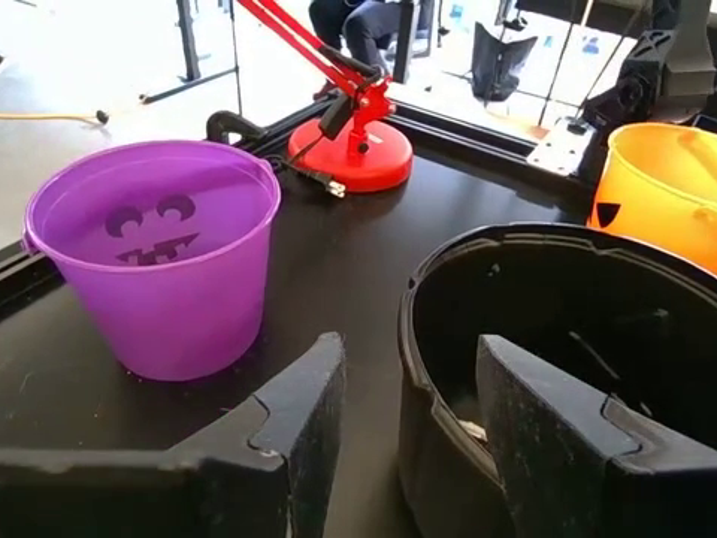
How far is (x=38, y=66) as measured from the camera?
2.81m

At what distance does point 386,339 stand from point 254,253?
13.6 centimetres

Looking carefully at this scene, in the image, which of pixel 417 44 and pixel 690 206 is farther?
pixel 417 44

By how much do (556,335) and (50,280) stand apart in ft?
1.27

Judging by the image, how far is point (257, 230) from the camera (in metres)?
0.28

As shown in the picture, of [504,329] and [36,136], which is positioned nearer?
[504,329]

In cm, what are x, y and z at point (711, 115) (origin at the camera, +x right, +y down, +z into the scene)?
(56.9, -24.6, 78.1)

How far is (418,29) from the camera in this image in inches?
95.12

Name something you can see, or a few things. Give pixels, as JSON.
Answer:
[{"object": "purple bowl", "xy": [157, 256]}]

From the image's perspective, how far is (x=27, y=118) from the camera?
2.37 metres

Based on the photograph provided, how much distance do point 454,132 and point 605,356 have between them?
0.44 m

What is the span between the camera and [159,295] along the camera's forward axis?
0.26m

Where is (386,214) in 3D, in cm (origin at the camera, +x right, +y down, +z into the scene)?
(2.8, -5.6, 50.5)

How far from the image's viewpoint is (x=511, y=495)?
0.08 meters

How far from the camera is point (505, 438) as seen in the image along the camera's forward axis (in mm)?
86

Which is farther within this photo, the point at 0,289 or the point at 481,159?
the point at 481,159

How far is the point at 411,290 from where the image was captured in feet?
0.71

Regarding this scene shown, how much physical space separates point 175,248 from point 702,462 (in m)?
0.38
